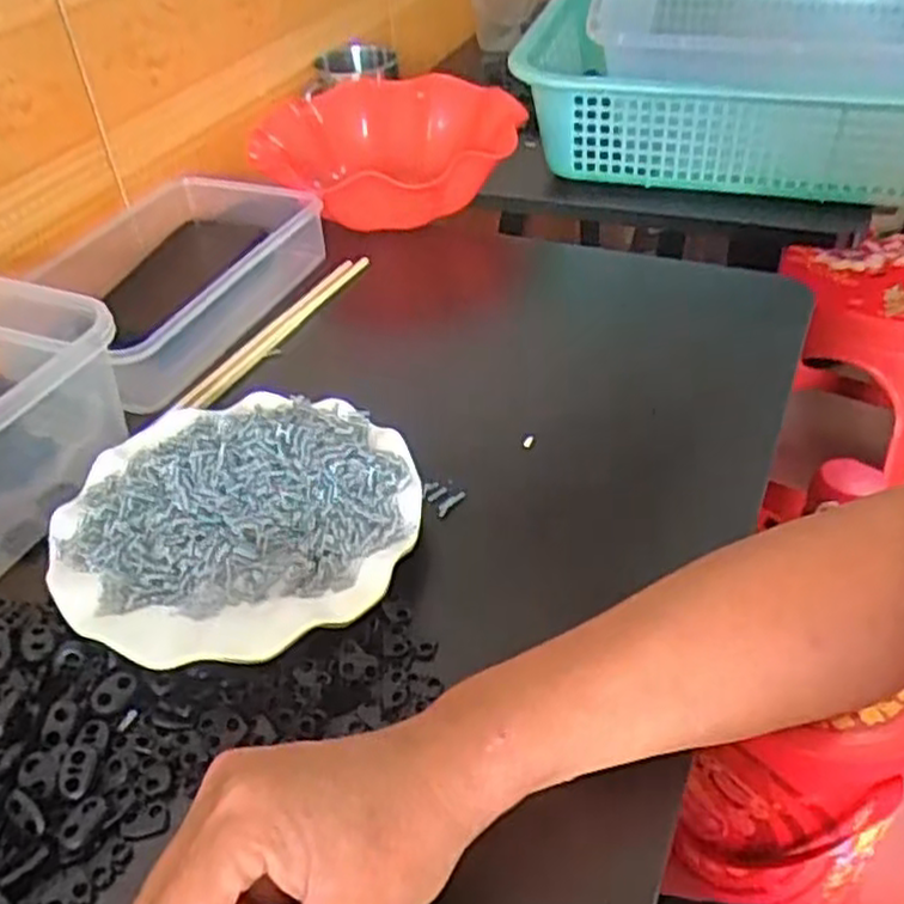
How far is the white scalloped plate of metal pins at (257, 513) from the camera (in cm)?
45.3
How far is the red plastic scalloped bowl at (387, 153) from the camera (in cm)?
76.6
